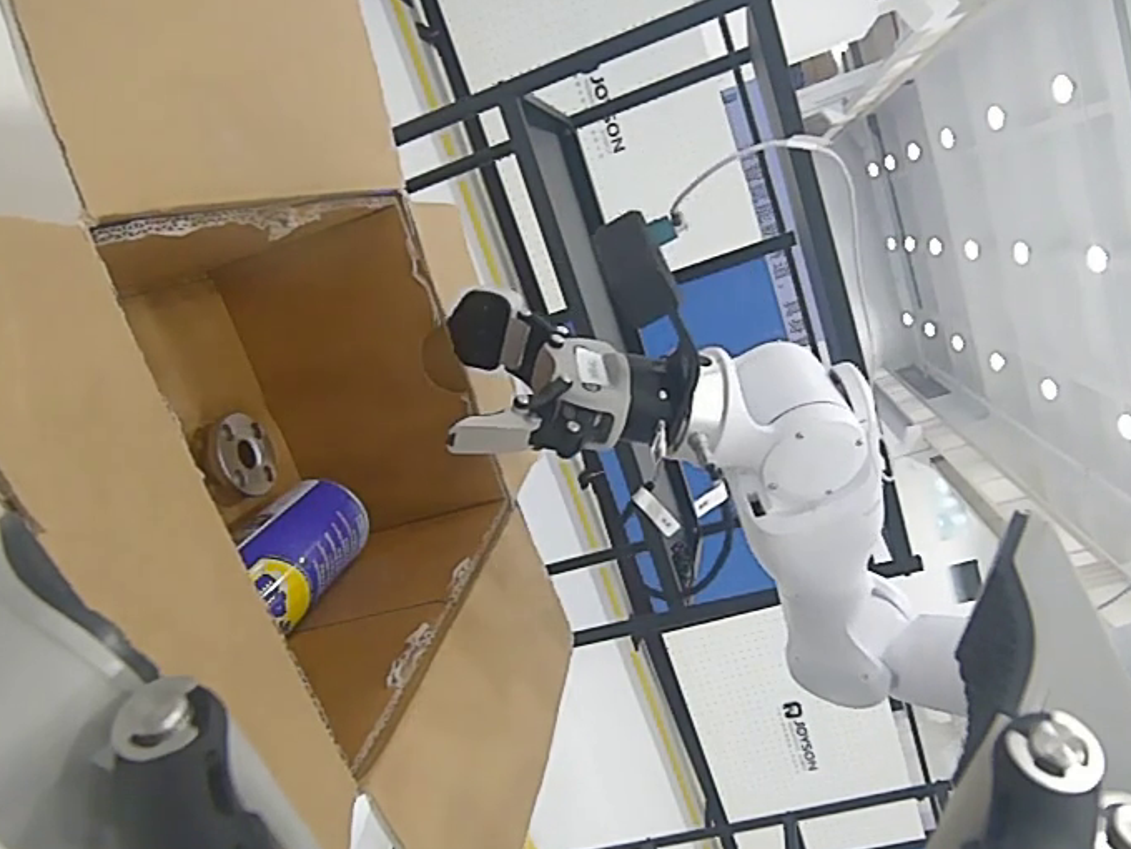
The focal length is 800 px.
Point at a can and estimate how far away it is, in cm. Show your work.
Pixel: (296, 550)
Opposite edges: (260, 513), (337, 577)
Size in the image = sqrt((337 - 260)^2 + (577 - 513)^2) = 100 px
Actual size: about 6.0 cm
Depth = focal length * actual size / size in the image = 800 * 6.0 / 100 = 48.0 cm
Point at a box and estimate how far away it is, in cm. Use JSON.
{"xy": [238, 135], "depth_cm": 34.3}
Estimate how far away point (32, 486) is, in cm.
17.9
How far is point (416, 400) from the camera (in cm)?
57.4
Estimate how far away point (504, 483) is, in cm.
59.8
